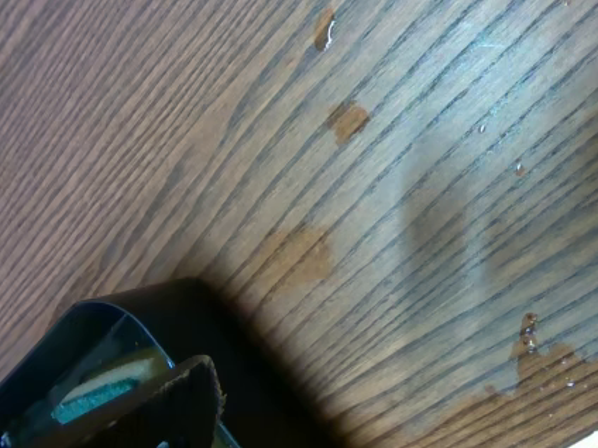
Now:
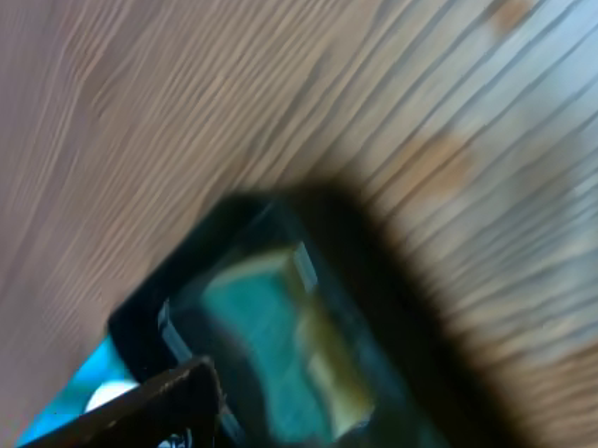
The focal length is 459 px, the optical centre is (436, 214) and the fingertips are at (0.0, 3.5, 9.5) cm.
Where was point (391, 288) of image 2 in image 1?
[263, 379]
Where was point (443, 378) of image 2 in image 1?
out of view
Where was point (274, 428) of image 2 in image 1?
out of view
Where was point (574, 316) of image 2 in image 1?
[439, 385]
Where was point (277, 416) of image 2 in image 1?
out of view
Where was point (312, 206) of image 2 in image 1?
[176, 304]
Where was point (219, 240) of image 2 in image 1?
[72, 351]
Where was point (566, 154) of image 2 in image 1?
[414, 237]
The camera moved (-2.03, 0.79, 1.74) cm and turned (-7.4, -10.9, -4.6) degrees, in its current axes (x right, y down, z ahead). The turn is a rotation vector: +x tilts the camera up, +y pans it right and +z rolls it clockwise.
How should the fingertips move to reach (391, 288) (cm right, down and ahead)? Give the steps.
Same point in image 1: (263, 379)
Lens distortion: small
Corrected for the turn = (263, 379) rotated by (7.4, 10.9, 4.6) degrees = (352, 298)
Parallax in x = 352 - 391 = -39 px
Pixels from centre = 352 - 436 = -84 px
Depth = (focal length · move right - pixels from centre · move ahead) / parallax = (459 · (-2.03) - (-84) · 1.74) / (-39) = (-931.77 - (-146.16)) / (-39) = -785.61 / (-39) = 20.1 cm
Right of the camera = (x - centre x) · depth / focal length = (391 - 436) · 20.1 / 459 = -2.0 cm
Down from the camera = (y - centre y) · depth / focal length = (288 - 214) · 20.1 / 459 = 3.2 cm
Offset = (right, down, depth) - fingertips = (-2.0, 3.2, 20.1) - (0.0, 3.5, 9.5) = (-2.0, -0.3, 10.6) cm
Would the fingertips close on that exact spot? no
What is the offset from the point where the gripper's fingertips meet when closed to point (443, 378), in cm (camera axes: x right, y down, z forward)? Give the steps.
Same point in image 1: out of view, so can't triangulate
Estimated depth ≈ 19.2 cm
Right of the camera = (x - centre x) · depth / focal length = (443 - 436) · 19.2 / 459 = 0.3 cm
Down from the camera = (y - centre y) · depth / focal length = (378 - 214) · 19.2 / 459 = 6.9 cm
Offset = (right, down, depth) - fingertips = (0.3, 6.9, 19.2) - (0.0, 3.5, 9.5) = (0.3, 3.4, 9.7) cm
Would the fingertips close on that exact spot? no
